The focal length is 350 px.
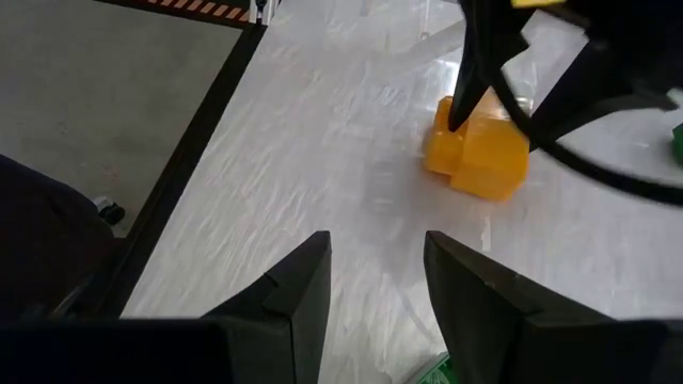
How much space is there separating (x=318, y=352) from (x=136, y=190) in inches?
45.09

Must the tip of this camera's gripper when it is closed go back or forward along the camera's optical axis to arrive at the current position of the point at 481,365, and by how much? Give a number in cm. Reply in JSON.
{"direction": "back", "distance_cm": 3.8}

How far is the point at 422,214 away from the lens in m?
0.209

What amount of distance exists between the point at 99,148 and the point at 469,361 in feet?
4.340

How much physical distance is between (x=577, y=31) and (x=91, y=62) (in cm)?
153.9

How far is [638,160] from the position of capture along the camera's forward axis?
24.0 cm

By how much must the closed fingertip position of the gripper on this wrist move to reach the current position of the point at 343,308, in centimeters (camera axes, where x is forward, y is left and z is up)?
(7.1, 1.1, -4.2)

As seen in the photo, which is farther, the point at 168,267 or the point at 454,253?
the point at 168,267

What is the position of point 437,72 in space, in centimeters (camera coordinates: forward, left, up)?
(27.0, -7.3, 9.5)

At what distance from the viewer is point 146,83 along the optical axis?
123.9 centimetres

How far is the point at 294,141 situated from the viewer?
229 millimetres

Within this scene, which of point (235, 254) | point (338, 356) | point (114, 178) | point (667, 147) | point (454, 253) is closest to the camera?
point (454, 253)

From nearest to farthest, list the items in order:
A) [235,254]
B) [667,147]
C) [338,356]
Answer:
[338,356]
[235,254]
[667,147]

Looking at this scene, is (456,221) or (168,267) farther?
(456,221)

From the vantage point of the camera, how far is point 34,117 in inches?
45.10

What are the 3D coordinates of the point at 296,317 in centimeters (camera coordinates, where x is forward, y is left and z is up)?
(6.2, 0.8, -2.2)

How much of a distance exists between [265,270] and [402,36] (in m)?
0.220

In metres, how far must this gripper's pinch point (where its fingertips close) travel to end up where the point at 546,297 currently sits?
0.053

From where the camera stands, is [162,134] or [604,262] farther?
[162,134]

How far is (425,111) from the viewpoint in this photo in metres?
0.249

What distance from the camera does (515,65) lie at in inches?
11.04

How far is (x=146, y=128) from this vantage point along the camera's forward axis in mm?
1152

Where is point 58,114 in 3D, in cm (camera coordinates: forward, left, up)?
(115.5, 96.5, 26.6)

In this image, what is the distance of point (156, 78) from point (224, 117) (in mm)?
1243

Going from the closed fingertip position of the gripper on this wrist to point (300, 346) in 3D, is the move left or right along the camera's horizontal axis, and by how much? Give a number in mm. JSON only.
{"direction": "left", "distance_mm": 19}

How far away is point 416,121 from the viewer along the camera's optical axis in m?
0.244

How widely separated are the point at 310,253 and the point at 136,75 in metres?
1.461
